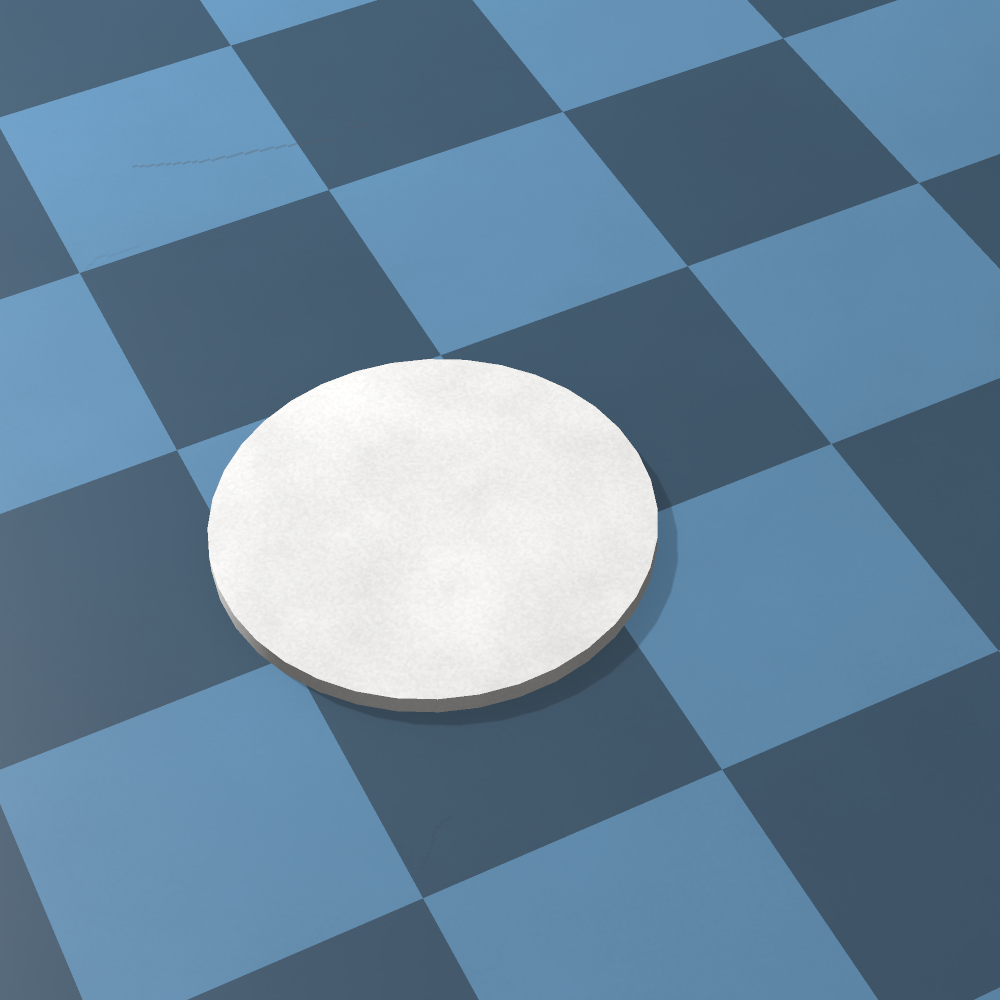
the coaster located at (x=433, y=535)–pixel (x=473, y=678) distance	36 mm
point-to-point distance pixel (x=14, y=598)–pixel (x=269, y=496)	53 mm
proximity winner pixel (x=31, y=207) vs pixel (x=14, y=598)	Pixel (x=14, y=598)
pixel (x=949, y=752) / pixel (x=465, y=416) distance	120 mm
distance from camera to the coaster located at (x=433, y=535)	454 mm
camera range to pixel (x=949, y=752)	422 mm
depth at pixel (x=465, y=416)	475 mm
estimated depth of pixel (x=303, y=523)	457 mm
